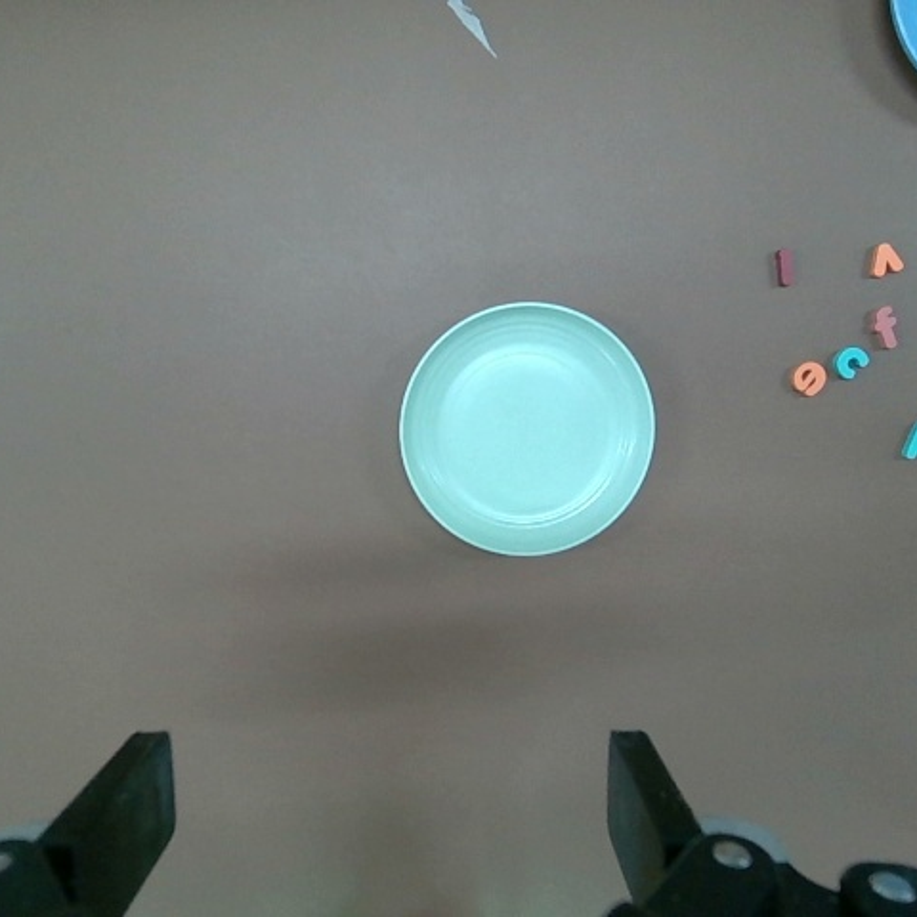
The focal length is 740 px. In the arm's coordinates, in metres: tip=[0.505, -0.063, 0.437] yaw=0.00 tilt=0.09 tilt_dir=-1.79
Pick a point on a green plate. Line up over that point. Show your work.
Green plate: pixel (526, 428)
Where the gripper would land: (436, 452)
Error right in the picture ≈ 0.072 m
Error up in the picture ≈ 0.018 m
Picture right, in the arm's axes = (cos(yaw), sin(yaw)) = (cos(0.00), sin(0.00)) = (1.000, 0.000)
Picture up, in the arm's axes = (-sin(yaw), cos(yaw)) = (0.000, 1.000)
Move = error right × picture right + error up × picture up = 0.072 × (1.000, 0.000) + 0.018 × (0.000, 1.000) = (0.072, 0.018) m
Target = tip + move = (0.505, -0.063) + (0.072, 0.018) = (0.577, -0.045) m
Distance to move = √(0.072² + 0.018²) = 0.074 m
Lined up before moving (within 0.02 m)? 0.074 ≥ 0.02, so no
